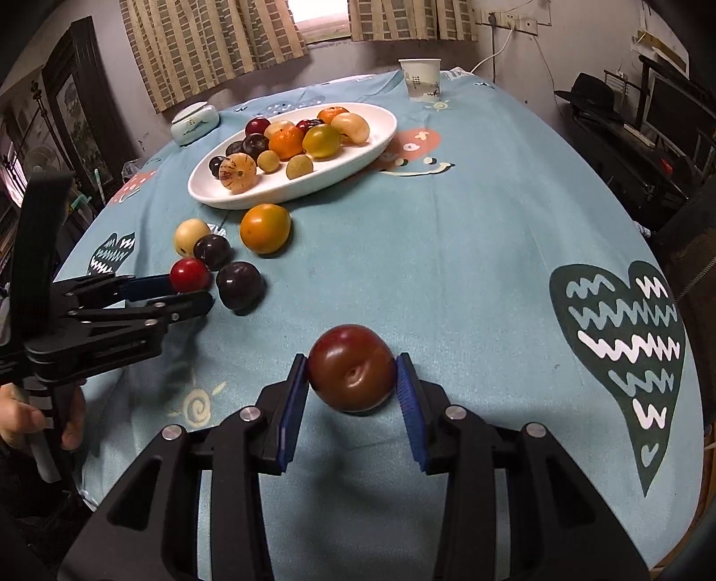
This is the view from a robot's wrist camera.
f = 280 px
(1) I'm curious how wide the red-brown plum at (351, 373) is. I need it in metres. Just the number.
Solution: 0.040
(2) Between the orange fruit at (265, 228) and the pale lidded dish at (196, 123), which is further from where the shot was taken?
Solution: pale lidded dish
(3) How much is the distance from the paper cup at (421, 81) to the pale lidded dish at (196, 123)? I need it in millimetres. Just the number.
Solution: 530
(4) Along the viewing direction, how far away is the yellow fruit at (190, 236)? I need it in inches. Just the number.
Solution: 8.2
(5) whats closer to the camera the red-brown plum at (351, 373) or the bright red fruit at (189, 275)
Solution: red-brown plum
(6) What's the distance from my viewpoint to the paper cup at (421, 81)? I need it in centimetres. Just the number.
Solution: 34.6
